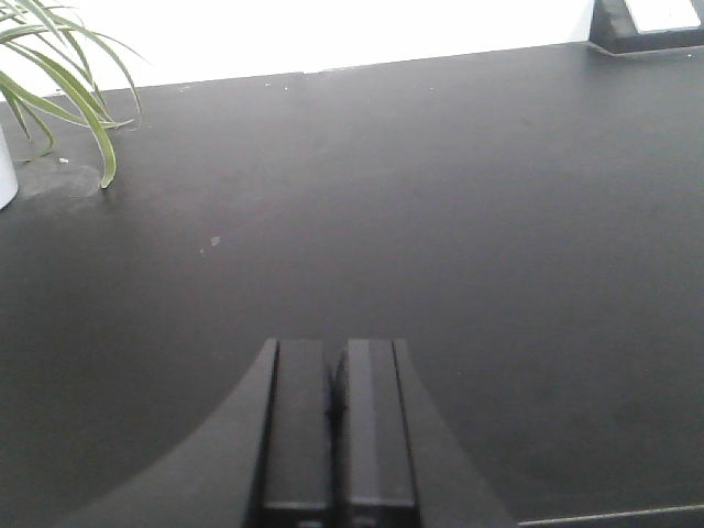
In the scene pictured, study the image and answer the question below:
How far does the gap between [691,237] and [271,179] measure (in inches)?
14.21

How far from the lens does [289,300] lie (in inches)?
14.83

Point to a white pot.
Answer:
(6, 166)

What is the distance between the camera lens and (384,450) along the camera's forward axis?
0.273 ft

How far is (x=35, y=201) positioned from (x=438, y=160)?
1.334ft

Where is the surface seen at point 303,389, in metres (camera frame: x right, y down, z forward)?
(-0.007, 0.028, 0.100)

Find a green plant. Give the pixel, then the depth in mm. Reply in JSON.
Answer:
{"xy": [66, 77], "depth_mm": 548}

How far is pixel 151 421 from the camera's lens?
0.295 m

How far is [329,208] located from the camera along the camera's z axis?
48.5 cm

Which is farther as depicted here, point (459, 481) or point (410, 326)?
point (410, 326)

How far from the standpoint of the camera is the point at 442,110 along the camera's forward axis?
2.159ft

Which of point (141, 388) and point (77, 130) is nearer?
point (141, 388)

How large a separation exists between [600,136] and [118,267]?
0.468 metres

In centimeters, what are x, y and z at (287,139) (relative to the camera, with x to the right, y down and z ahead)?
(-6.0, -11.7, 63.3)

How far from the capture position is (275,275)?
15.89 inches

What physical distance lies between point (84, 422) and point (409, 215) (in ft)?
0.927

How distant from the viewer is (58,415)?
30.5cm

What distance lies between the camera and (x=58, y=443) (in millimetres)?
287

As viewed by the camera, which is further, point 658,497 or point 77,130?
point 77,130
